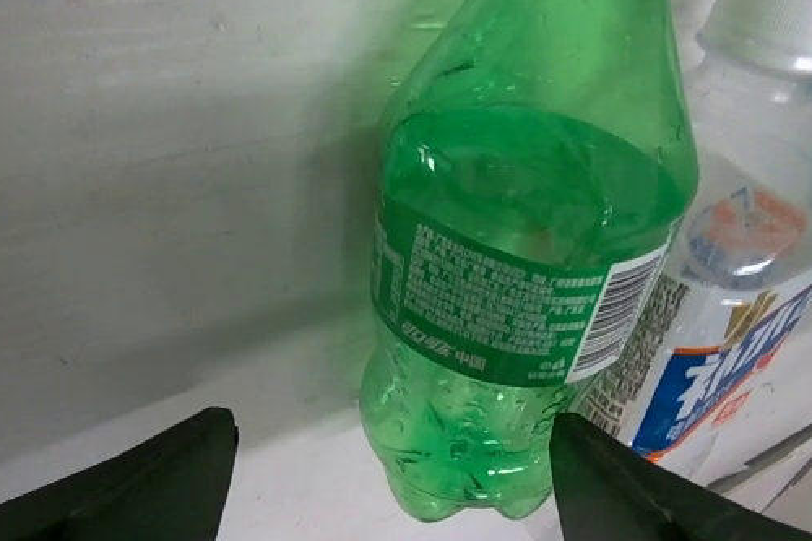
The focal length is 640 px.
The gap from the gripper tips to the green bottle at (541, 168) is around sixty-eight millimetres.
